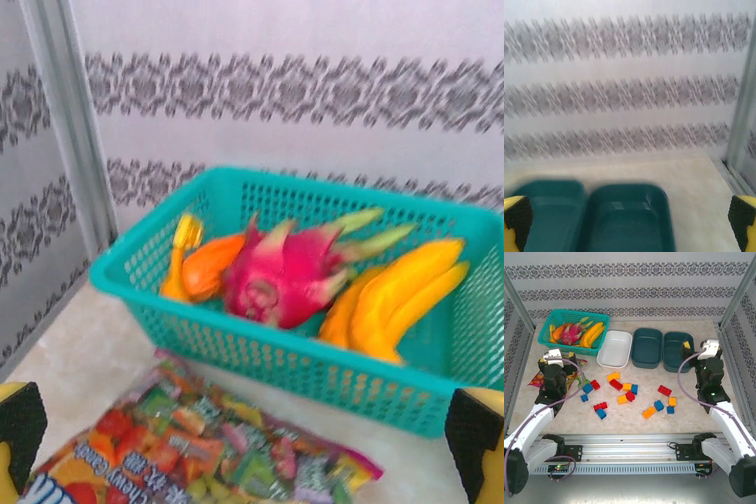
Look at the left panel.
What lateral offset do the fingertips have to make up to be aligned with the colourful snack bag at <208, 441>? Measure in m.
Probably 0.025 m left.
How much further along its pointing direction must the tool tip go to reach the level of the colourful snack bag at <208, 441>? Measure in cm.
13.2 cm in the pointing direction.
